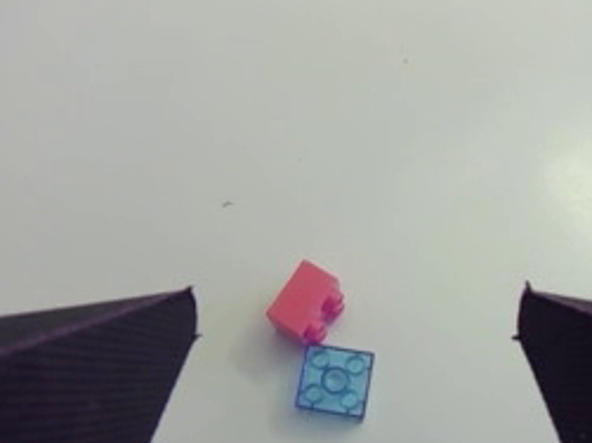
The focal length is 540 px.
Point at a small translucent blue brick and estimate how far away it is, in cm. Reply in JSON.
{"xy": [338, 368], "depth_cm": 22.6}
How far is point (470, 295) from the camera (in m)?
0.263
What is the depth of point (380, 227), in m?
0.284
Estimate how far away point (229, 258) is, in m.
0.276
